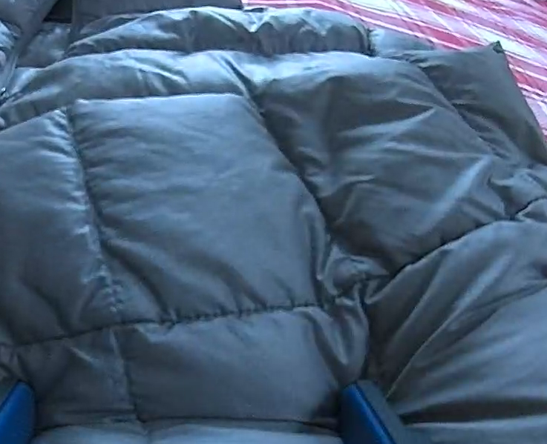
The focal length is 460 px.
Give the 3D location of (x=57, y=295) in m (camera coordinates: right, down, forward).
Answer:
(-0.048, 0.016, 0.093)

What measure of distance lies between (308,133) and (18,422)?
0.391ft

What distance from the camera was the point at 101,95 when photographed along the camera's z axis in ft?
0.523

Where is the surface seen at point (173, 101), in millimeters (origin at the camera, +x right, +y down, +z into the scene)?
(-31, -39, 140)

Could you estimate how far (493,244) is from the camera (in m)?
0.117

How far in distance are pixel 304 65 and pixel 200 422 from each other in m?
0.145

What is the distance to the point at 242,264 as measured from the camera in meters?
0.107

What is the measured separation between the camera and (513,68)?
351mm

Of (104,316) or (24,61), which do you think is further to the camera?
(24,61)

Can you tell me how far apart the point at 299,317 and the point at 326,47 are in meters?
0.158

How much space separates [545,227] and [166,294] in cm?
11.3

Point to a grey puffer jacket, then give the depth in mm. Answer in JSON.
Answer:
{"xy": [196, 205], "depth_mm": 113}

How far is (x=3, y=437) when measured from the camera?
0.069 m

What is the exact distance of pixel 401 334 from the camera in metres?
0.108

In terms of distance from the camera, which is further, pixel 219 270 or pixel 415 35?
pixel 415 35

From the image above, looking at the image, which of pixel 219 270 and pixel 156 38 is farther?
pixel 156 38

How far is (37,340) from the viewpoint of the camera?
9.0cm

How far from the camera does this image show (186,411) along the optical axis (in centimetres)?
8.9
